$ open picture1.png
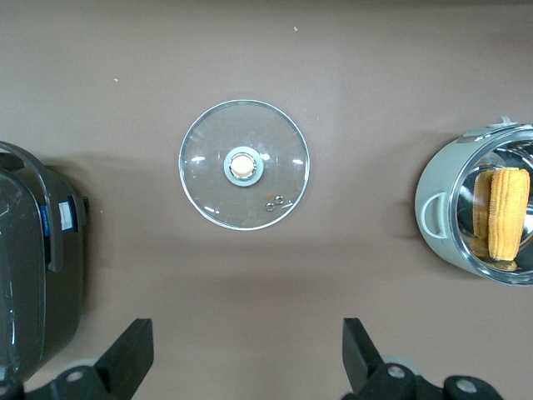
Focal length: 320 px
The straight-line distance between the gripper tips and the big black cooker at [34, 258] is forty-four centimetres.
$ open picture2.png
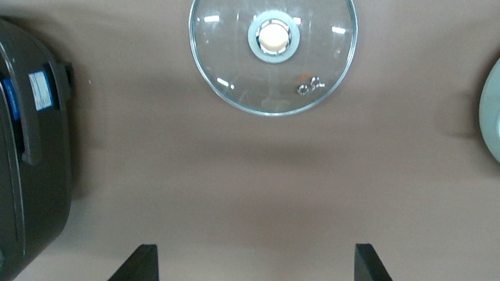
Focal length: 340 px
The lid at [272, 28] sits thirty-four centimetres from the gripper's fingertips.
